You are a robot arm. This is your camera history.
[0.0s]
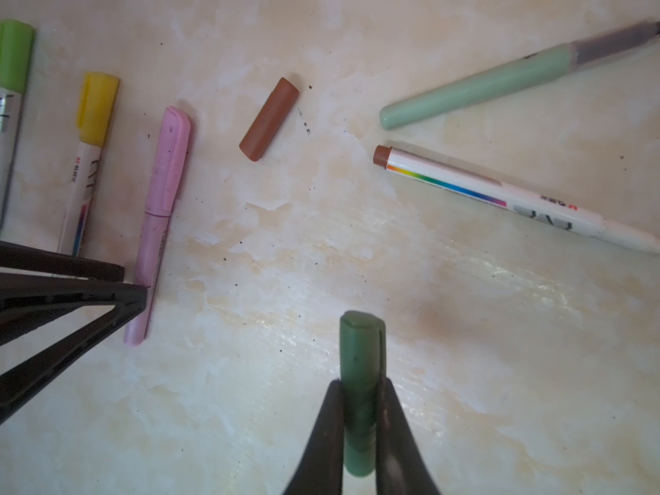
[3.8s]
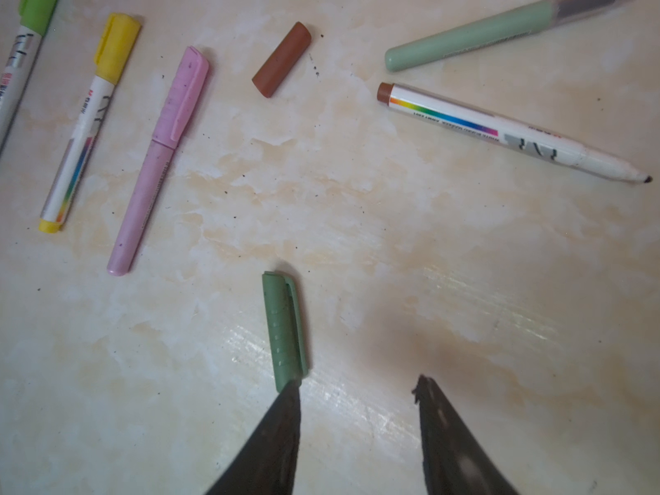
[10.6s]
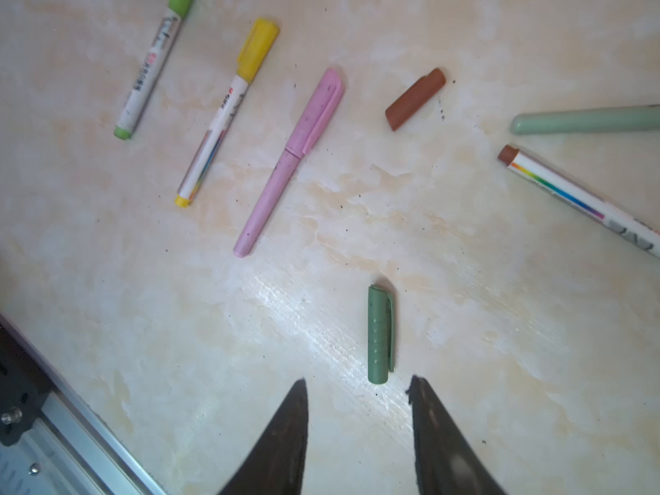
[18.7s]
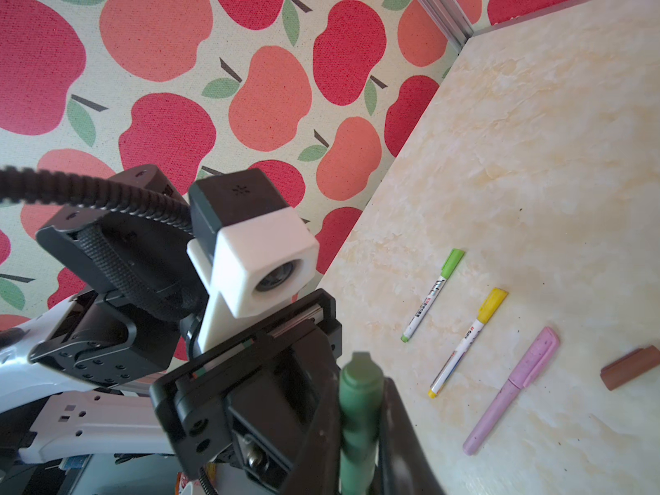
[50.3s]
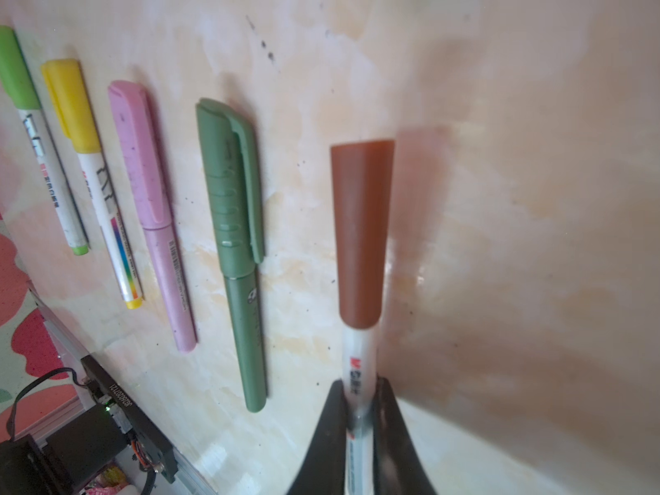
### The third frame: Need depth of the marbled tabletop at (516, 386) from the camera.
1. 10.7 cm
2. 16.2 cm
2

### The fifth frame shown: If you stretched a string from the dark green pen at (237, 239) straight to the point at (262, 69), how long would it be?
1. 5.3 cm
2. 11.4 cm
1

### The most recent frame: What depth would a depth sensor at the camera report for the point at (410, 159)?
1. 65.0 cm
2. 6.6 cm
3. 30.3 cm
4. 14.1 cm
2

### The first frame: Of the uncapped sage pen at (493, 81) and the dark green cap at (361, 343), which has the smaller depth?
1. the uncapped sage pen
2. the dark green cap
2

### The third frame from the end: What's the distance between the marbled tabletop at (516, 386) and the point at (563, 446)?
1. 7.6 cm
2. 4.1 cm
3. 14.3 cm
2

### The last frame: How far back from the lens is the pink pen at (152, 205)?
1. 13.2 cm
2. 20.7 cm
1

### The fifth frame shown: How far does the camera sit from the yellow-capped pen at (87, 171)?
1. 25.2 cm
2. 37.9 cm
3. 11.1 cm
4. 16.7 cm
4

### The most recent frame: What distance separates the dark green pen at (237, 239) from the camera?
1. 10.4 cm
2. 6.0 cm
1

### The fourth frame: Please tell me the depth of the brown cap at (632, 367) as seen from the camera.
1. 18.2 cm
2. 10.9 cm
1

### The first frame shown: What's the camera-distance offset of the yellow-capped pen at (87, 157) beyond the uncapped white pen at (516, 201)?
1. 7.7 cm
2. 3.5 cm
1

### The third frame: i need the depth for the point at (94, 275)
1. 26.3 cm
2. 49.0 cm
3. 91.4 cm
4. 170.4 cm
1

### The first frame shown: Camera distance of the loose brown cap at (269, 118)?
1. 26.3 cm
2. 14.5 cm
2

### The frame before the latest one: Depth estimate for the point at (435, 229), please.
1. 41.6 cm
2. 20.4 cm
1

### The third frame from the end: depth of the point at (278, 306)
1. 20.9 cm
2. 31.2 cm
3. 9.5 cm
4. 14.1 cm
1

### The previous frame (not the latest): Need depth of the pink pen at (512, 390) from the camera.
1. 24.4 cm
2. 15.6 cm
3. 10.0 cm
1

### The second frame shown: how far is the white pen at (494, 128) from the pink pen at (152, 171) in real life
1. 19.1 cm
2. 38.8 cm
1

